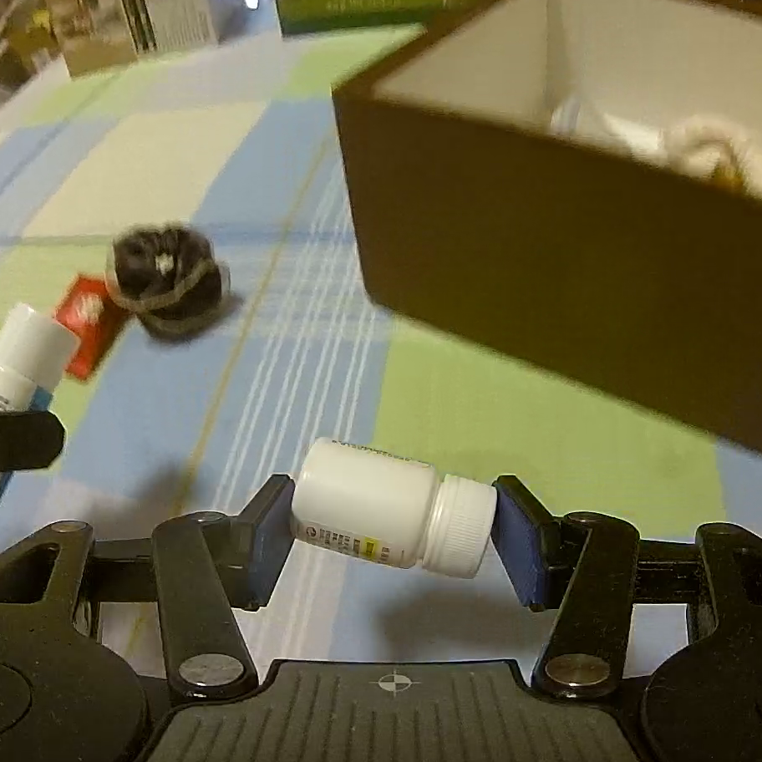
Query: Before I pick it up, is the white bottle at pixel column 360, row 502 wider than 1cm?
Result: Yes.
Query: The white bottle at pixel column 360, row 502 is how far from the camera (centimeters)?
Result: 13cm.
Query: longest dimension the white bottle at pixel column 360, row 502
Give it in centimeters.
Result: 4cm.
